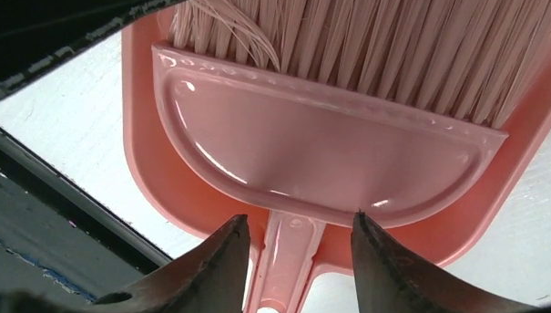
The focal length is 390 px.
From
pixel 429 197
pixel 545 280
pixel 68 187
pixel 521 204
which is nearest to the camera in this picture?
pixel 429 197

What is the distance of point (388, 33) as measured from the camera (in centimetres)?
12.1

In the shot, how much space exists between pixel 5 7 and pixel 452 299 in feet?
0.333

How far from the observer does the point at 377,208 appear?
146 millimetres

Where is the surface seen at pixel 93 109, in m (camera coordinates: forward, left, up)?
(0.178, 0.081, 0.020)

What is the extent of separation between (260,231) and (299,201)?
2.6cm

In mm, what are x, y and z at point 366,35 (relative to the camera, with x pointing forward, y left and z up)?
(122, -28, 38)

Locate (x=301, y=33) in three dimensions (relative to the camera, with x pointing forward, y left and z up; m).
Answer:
(0.125, -0.008, 0.039)

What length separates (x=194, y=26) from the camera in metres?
0.126

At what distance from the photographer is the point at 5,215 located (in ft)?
0.809

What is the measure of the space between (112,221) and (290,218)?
13.4cm

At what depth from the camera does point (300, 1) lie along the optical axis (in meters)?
0.119

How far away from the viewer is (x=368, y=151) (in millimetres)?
136

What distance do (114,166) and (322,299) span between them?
0.462ft

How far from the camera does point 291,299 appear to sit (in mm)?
166

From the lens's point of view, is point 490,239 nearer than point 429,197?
No

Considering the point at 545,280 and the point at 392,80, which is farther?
the point at 545,280

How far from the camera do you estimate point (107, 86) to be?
16.9 cm

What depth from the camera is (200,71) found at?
13.0cm

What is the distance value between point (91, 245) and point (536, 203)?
0.250 meters

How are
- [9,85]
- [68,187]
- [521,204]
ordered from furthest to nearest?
[68,187] > [521,204] > [9,85]

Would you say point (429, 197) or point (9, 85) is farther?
point (429, 197)
